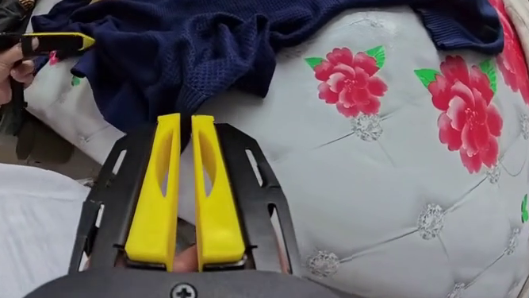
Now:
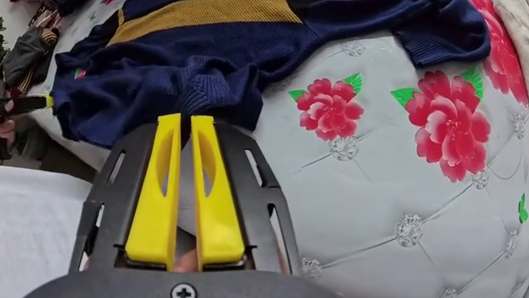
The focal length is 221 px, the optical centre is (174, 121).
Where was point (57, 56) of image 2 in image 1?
[34, 19]
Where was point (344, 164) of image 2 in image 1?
[368, 145]
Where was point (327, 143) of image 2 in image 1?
[349, 120]
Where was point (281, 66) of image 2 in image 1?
[297, 29]
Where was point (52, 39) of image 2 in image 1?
[30, 3]
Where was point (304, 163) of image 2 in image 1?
[323, 141]
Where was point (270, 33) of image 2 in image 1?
out of view
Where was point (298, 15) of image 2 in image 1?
out of view
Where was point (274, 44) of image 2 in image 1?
[287, 5]
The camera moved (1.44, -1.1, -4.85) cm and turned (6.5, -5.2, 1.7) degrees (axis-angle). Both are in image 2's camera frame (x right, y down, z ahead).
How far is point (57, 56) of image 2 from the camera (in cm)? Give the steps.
Same point in image 1: (34, 19)
Lens distortion: too large to triangulate
Depth ≈ 65.3 cm
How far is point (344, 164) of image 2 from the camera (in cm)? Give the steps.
Same point in image 1: (368, 145)
Lens distortion: too large to triangulate
Depth ≈ 17.9 cm
